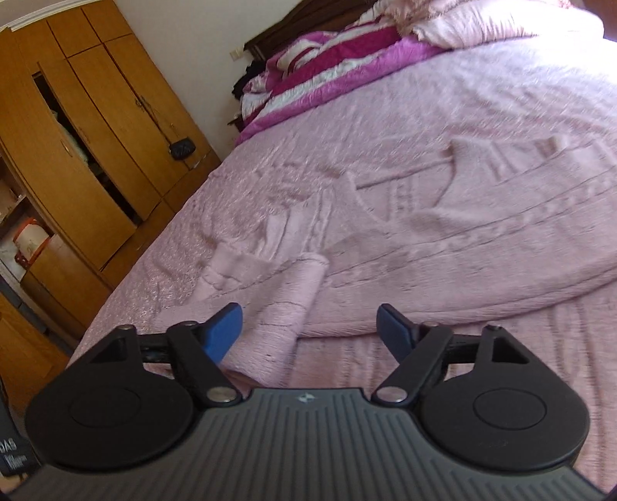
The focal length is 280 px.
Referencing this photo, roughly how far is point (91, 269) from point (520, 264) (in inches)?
85.21

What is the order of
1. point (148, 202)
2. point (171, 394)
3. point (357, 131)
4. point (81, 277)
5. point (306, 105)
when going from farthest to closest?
1. point (148, 202)
2. point (81, 277)
3. point (306, 105)
4. point (357, 131)
5. point (171, 394)

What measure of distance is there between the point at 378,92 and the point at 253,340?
32.27 inches

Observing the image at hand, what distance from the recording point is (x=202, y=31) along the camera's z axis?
5.977 ft

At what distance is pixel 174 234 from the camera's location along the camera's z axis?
0.694 meters

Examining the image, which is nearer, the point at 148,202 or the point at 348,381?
the point at 348,381

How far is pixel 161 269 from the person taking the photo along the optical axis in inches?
21.12

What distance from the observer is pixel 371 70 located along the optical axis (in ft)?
3.079

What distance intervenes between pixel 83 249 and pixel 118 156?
0.759 m

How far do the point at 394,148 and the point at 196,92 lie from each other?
8.256 ft

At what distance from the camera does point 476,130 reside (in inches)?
12.76

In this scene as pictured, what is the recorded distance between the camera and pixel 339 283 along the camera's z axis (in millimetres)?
233

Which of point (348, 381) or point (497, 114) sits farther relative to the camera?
point (497, 114)

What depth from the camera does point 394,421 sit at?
0.048 meters

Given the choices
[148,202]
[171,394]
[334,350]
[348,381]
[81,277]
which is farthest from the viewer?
[148,202]

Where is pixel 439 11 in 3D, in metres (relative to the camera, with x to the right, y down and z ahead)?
(0.497, -0.870, 0.751)

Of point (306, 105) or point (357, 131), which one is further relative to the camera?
point (306, 105)

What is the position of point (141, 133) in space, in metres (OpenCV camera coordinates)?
(-1.395, -0.886, 1.991)

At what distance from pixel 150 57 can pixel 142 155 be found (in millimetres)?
1090

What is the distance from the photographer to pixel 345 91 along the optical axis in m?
1.023

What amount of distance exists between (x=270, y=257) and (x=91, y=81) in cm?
243.9

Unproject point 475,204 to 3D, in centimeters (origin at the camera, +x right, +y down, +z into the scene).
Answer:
(14.3, -3.0, 21.6)

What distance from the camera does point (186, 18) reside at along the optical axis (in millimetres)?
1741
